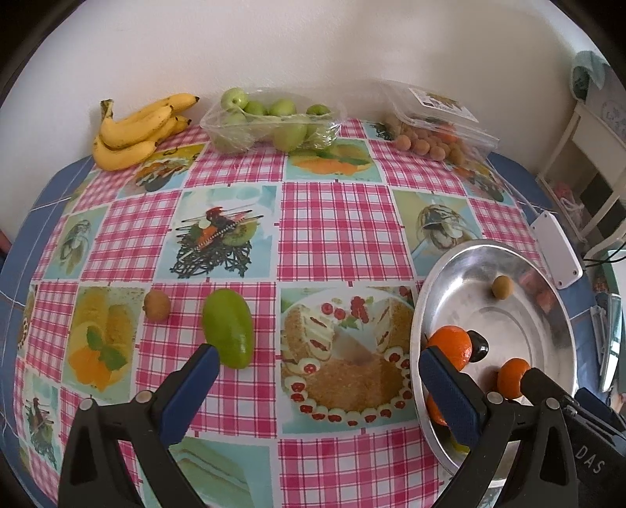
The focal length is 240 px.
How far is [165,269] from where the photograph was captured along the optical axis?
0.632 feet

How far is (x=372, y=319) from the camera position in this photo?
184 mm

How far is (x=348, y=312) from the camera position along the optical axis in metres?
0.186

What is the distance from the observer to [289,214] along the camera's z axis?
22.9 centimetres

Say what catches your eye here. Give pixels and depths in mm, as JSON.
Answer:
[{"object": "loose longan", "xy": [157, 306], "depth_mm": 155}, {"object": "checked tablecloth", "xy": [337, 231], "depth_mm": 223}]

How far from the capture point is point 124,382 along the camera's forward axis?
0.454 ft

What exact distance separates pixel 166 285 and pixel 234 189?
0.125 meters

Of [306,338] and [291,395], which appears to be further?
[306,338]

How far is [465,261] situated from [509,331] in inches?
3.69

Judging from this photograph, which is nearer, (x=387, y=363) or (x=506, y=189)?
(x=387, y=363)

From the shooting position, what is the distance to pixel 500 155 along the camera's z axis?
37.6 cm

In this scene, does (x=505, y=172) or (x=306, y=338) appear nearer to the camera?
(x=306, y=338)

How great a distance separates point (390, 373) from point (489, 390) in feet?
0.340

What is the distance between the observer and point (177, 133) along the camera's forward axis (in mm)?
313

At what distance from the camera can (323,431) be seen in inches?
5.56

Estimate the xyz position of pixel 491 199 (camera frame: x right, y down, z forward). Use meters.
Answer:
(0.257, -0.112, 0.273)

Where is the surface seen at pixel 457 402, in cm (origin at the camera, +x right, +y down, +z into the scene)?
(5.0, 4.6, 6.7)

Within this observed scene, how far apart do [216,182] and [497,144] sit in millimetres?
398
